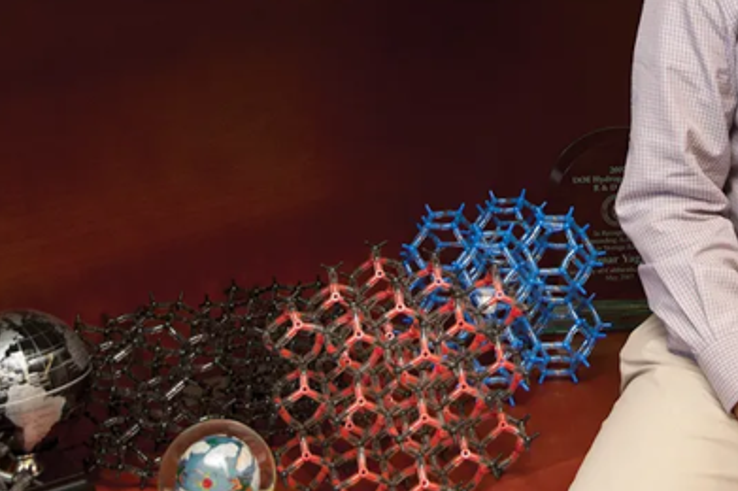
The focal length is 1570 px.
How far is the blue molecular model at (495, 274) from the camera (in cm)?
175.1
